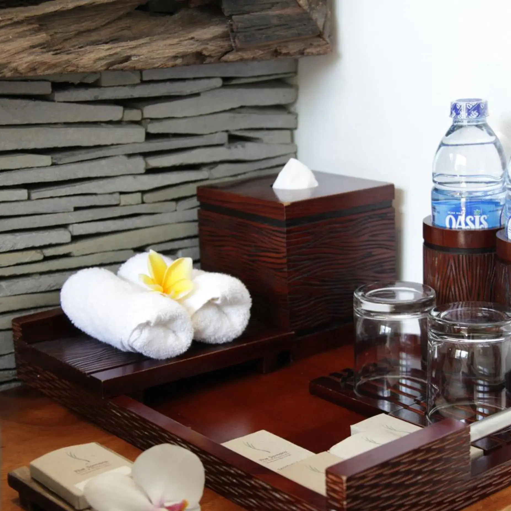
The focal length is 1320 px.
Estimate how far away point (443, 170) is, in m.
1.118
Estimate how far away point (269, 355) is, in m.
1.161
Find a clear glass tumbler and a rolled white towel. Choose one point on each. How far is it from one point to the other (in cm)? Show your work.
Clear glass tumbler: at (471, 360), depth ≈ 101.6 cm
Rolled white towel: at (125, 314), depth ≈ 108.2 cm
Difference in the image plane ≈ 27.8 cm
Depth difference = 108.2 - 101.6 = 6.6 cm
Straight-line distance = √(difference in the image plane² + depth difference²) = √(27.8² + 6.6²) = 28.6 cm
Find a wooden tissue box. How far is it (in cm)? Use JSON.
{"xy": [301, 249], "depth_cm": 117.3}
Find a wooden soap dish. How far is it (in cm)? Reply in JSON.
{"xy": [54, 507], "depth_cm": 91.6}
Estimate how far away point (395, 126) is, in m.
1.245
